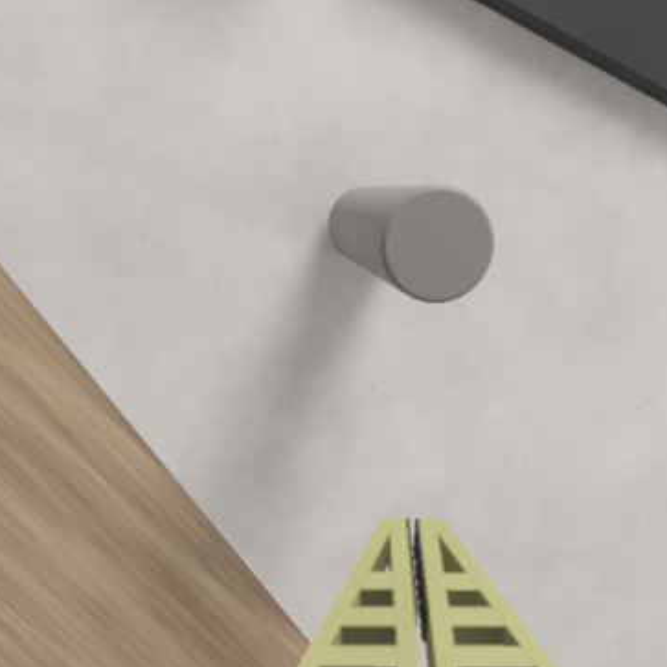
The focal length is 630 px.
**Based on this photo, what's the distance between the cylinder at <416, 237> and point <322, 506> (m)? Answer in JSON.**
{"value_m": 0.121}

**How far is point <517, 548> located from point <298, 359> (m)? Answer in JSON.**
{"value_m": 0.107}

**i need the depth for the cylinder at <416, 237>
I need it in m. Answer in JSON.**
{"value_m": 0.124}

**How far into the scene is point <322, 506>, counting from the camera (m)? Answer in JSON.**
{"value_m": 0.217}

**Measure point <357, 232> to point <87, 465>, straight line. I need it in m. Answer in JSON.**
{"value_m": 0.117}

